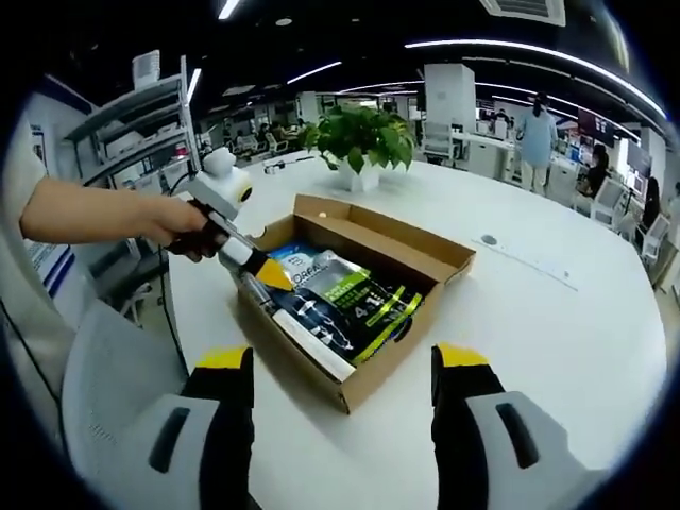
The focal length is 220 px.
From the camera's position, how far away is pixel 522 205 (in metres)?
0.567

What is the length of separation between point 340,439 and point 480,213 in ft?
2.034

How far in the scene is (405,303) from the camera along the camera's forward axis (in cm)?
23.8

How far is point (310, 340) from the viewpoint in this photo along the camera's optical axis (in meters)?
0.209

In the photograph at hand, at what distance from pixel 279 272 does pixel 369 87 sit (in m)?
7.064

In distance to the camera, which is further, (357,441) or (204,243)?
(204,243)

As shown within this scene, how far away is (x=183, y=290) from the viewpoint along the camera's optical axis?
0.387 metres

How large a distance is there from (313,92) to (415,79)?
304.6cm

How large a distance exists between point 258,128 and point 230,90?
1.534 m

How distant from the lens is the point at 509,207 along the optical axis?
55.7 cm

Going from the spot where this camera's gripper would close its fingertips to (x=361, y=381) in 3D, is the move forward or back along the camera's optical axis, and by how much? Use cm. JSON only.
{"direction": "forward", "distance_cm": 4.1}

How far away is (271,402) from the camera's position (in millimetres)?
207

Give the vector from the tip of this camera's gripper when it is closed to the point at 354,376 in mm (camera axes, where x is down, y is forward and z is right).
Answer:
(40, 24, -1)

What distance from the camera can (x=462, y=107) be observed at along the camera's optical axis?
3.812 m

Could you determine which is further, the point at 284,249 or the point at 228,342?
the point at 284,249

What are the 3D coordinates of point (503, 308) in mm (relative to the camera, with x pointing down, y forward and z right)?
(89, 274, 252)

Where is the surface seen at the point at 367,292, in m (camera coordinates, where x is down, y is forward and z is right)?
(0.048, 0.258, 0.030)

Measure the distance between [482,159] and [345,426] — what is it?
3.235 m

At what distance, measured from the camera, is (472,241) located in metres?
0.430

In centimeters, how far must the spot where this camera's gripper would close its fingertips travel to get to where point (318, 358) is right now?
8.4

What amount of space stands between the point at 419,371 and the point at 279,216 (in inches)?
21.58

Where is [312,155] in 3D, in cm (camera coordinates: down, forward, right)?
(-66.4, 144.6, -19.6)

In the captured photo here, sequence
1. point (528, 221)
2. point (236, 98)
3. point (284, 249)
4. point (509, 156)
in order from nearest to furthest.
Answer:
point (284, 249) → point (528, 221) → point (509, 156) → point (236, 98)

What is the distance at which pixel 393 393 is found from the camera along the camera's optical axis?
208 mm

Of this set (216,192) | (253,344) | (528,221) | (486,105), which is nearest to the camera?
(216,192)

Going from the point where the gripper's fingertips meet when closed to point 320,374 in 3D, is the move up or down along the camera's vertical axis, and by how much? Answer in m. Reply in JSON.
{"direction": "down", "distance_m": 0.050}

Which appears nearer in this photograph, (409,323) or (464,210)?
(409,323)
